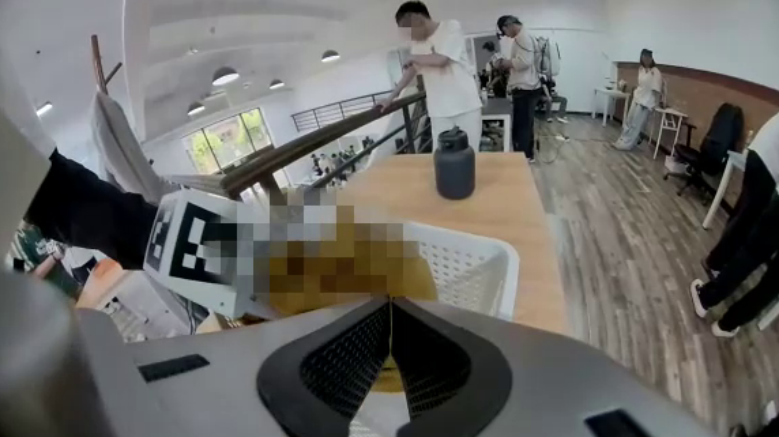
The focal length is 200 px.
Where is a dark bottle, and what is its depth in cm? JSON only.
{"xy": [454, 165], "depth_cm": 59.9}
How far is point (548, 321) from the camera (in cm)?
27.9
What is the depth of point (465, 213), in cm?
60.2
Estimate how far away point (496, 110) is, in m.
1.896
